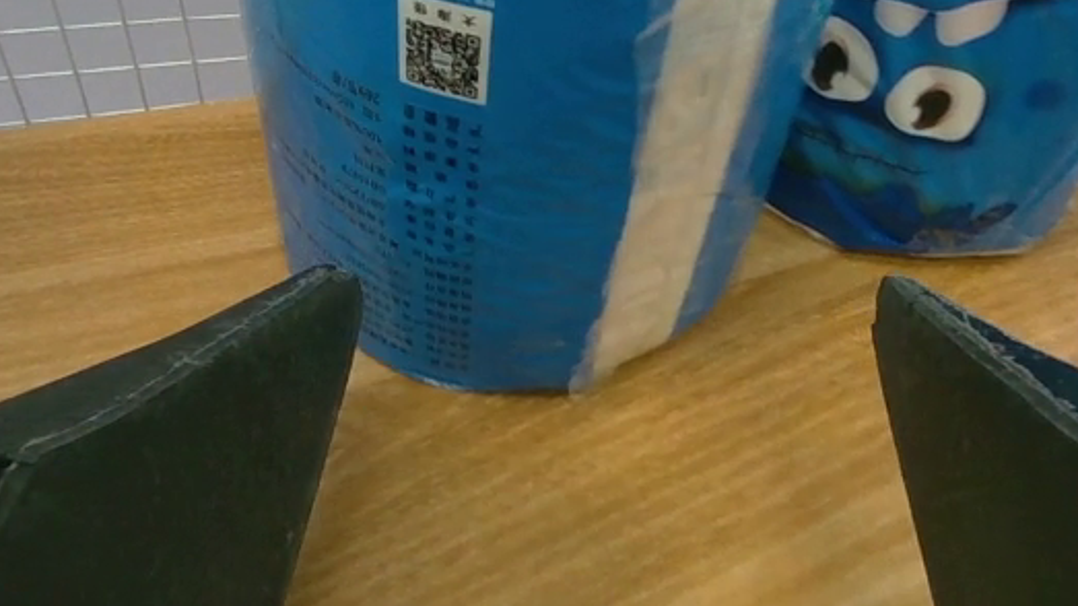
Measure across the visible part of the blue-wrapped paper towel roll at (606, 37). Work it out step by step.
True size ≈ 9.0 cm
Edge pixels: (250, 37), (817, 37)
Size in pixels = 817 - 250 = 567 px
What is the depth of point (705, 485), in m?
0.171
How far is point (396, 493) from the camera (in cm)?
15.9
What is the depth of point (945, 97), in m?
0.189
